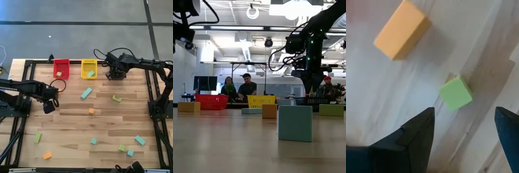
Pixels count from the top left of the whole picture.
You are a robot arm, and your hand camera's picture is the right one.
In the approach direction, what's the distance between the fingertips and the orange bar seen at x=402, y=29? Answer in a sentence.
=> That'd be 0.081 metres.
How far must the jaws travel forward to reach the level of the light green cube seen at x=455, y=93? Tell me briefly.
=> 0.062 metres along the approach axis.
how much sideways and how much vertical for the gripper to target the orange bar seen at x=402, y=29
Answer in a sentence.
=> I'd say 0.065 metres left and 0.057 metres up.
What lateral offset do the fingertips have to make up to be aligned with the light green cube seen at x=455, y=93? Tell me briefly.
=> Probably 0.007 metres left.
